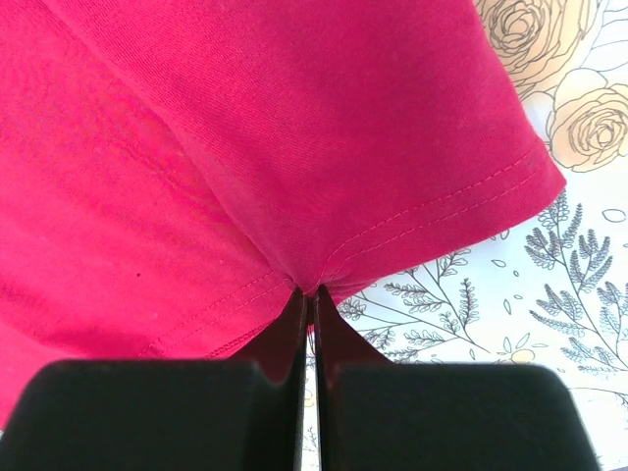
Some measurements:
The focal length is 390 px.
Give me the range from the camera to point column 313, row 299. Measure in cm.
12 cm
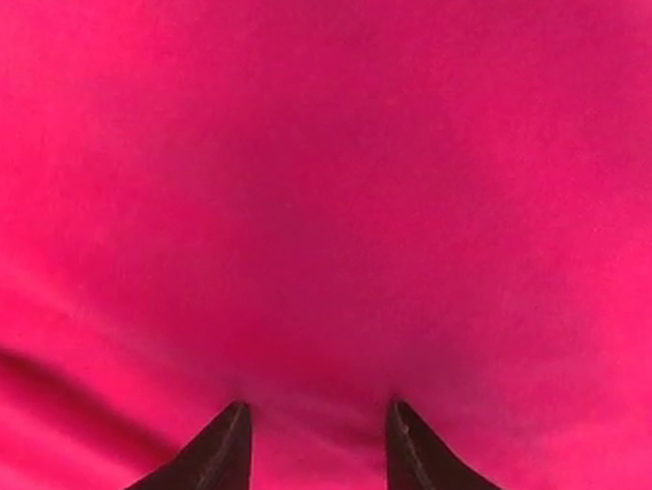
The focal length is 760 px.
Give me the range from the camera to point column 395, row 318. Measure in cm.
13 cm
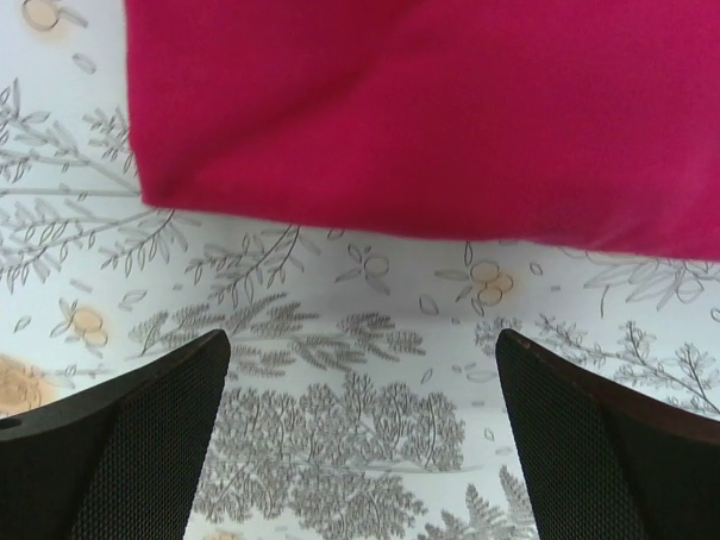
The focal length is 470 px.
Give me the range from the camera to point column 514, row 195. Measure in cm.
13 cm
